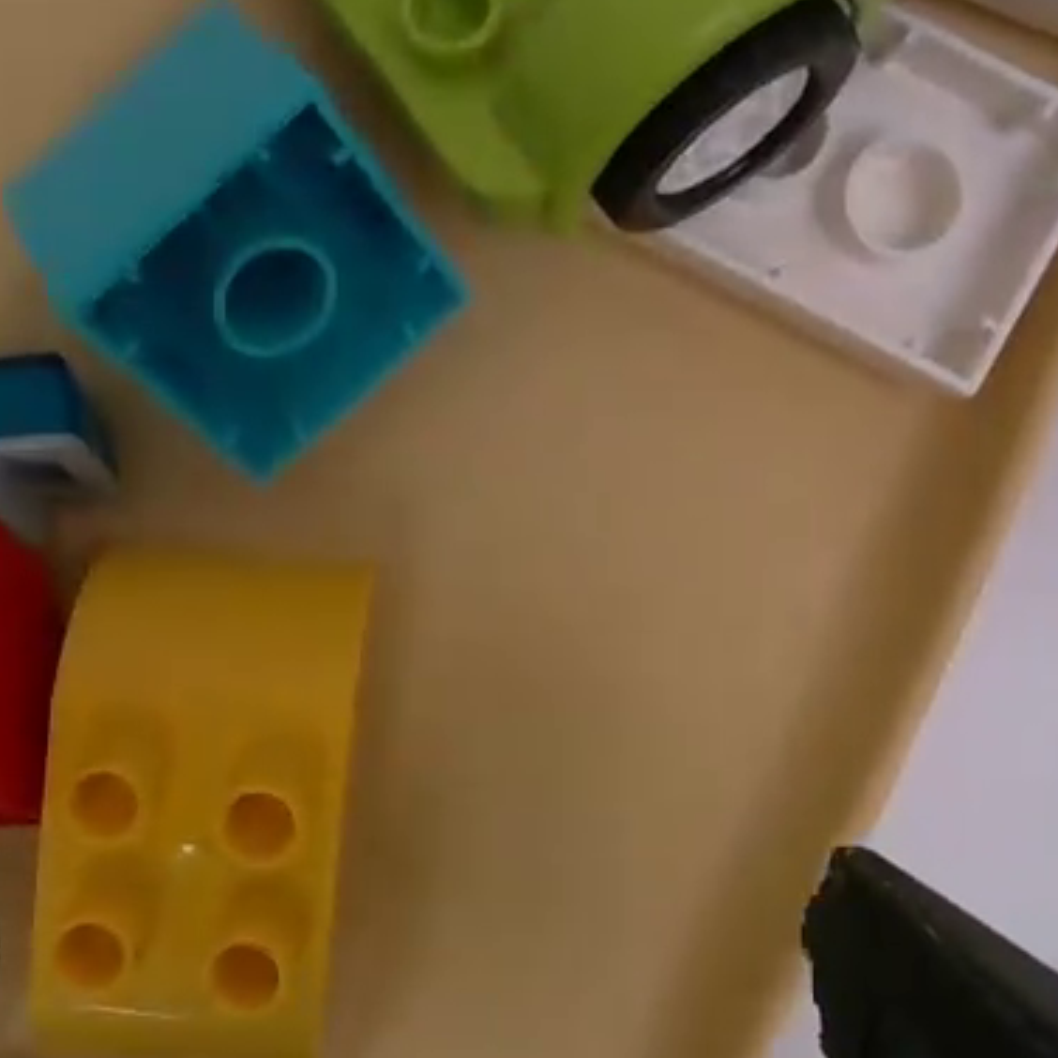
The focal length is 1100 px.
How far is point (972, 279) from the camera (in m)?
0.117
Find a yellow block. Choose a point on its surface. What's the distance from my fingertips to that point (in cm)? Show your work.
Where the fingertips would meet: at (392, 907), depth ≈ 9.5 cm
Yellow block: at (201, 868), depth ≈ 11.5 cm
Forward = object depth - fingertip depth = 11.5 - 9.5 = 2.0 cm
Right of the fingertips ≈ -2.0 cm
Down from the fingertips ≈ 0.3 cm
Distance = sqrt(forward^2 + right^2 + down^2) = sqrt(2.0^2 + (-2.0)^2 + 0.3^2) = 2.8 cm
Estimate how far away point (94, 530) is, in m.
0.135
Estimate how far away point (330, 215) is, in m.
0.114
